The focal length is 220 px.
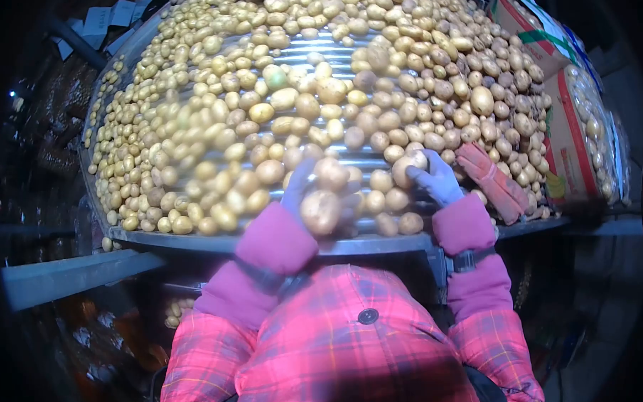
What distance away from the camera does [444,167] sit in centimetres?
32.3

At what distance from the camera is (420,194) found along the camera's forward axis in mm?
421

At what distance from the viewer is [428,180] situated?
0.315m

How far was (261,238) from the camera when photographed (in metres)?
0.277

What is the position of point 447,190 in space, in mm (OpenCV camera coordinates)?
(197, -16, 304)

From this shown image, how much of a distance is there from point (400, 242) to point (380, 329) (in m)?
0.228

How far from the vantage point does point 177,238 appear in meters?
0.381

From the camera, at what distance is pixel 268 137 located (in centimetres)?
42.3

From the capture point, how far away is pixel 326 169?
293 mm

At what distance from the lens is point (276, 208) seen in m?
0.305

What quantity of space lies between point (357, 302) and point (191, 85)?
2.043ft

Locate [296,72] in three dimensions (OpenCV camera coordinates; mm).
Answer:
(-57, -285, 423)

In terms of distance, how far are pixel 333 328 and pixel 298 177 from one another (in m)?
0.202

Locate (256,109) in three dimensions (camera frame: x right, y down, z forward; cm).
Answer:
(-13.5, -18.7, 40.9)

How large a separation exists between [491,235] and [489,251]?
0.026 meters

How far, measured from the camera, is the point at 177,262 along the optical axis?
0.543 metres

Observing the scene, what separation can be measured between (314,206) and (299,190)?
3.7 cm
